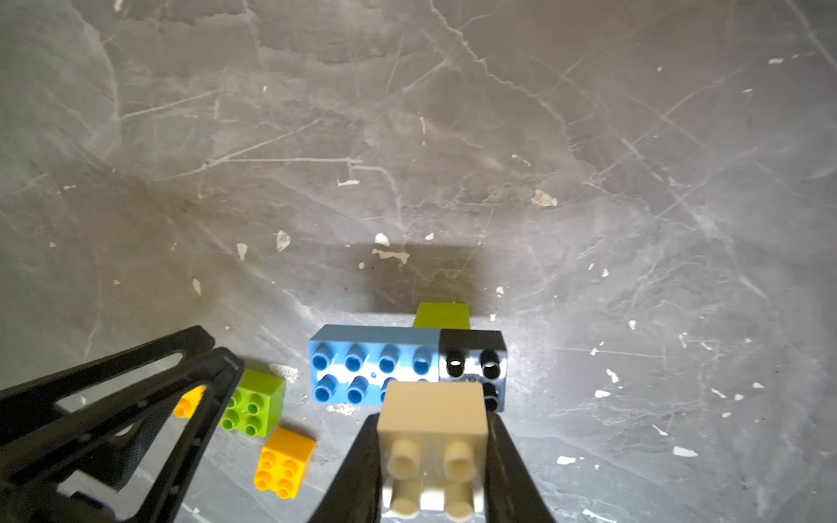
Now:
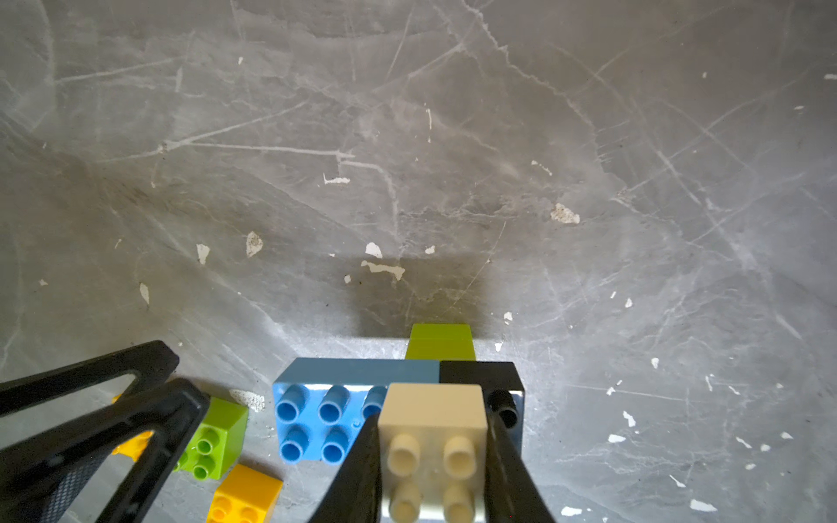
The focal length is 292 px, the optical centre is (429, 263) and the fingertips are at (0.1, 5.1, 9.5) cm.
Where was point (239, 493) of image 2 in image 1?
[281, 449]
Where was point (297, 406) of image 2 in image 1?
[327, 357]
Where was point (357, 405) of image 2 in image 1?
[374, 359]
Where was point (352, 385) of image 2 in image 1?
[369, 343]
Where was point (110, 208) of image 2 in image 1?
[166, 218]
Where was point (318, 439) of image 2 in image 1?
[344, 385]
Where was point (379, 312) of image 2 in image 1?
[389, 292]
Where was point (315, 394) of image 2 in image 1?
[341, 350]
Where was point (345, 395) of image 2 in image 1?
[364, 350]
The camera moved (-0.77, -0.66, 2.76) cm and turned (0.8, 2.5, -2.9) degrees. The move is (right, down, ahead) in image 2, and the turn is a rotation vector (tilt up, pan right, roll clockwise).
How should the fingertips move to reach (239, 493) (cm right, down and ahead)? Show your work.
Same point in image 1: (281, 449)
Lens distortion: small
Corrected for the turn = (281, 449) rotated by (-0.8, -2.5, 2.9) degrees = (253, 451)
Parallax in y = 451 - 493 = -42 px
Pixels from centre = 451 - 263 = 188 px
Depth = (focal length * move down - pixels from centre * move ahead) / parallax = (292 * (-0.66) - 188 * 2.76) / (-42) = (-192.72 - 518.88) / (-42) = -711.6 / (-42) = 16.9 cm
Right of the camera: about -11.0 cm
Down from the camera: about 12.4 cm
Offset = (right, down, depth) - fingertips = (-11.0, 12.4, 16.9) - (0.1, 5.1, 9.5) = (-11.1, 7.3, 7.4) cm
Would closing now pinch that exact spot? no
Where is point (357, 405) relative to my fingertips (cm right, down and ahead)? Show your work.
Same point in image 1: (374, 359)
Lens distortion: small
Corrected for the turn = (374, 359) rotated by (-0.8, -2.5, 2.9) degrees = (355, 361)
Parallax in y = 361 - 405 = -44 px
Pixels from centre = 361 - 263 = 98 px
Depth = (focal length * move down - pixels from centre * move ahead) / parallax = (292 * (-0.66) - 98 * 2.76) / (-44) = (-192.72 - 270.48) / (-44) = -463.2 / (-44) = 10.5 cm
Right of the camera: about -2.6 cm
Down from the camera: about 4.8 cm
Offset = (right, down, depth) - fingertips = (-2.6, 4.8, 10.5) - (0.1, 5.1, 9.5) = (-2.7, -0.3, 1.0) cm
Would closing now pinch that exact spot? maybe
